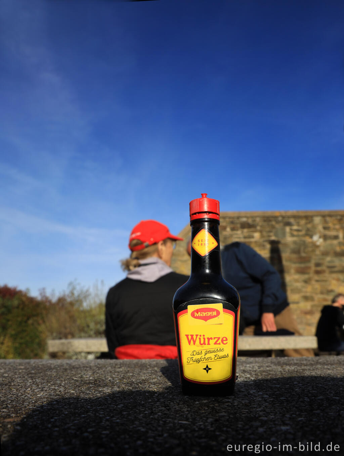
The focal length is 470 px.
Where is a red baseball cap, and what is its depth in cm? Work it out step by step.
Location: (149, 234)
Endpoints: (129, 236), (181, 237)
Size in the image = sqrt((181 - 129)**2 + (237 - 236)**2) = 52 px
Actual size ~ 25.4 cm
Distance from the camera = focal length * actual size / size in the image = 470 * 25.4 / 52 = 229.6 cm
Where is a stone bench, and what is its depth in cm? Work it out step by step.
Location: (242, 343)
Endpoints: (49, 344), (317, 343)
Size in the image = sqrt((317 - 49)**2 + (344 - 343)**2) = 268 px
Actual size ~ 155.9 cm
Distance from the camera = focal length * actual size / size in the image = 470 * 155.9 / 268 = 273.4 cm
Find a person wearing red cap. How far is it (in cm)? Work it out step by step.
Location: (144, 297)
Endpoints: (135, 358), (154, 220)
Size in the image = sqrt((154 - 135)**2 + (358 - 220)**2) = 139 px
Actual size ~ 61.3 cm
Distance from the camera = focal length * actual size / size in the image = 470 * 61.3 / 139 = 207.3 cm
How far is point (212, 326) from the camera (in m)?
1.20
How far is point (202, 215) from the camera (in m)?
1.27
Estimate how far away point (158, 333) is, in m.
2.01
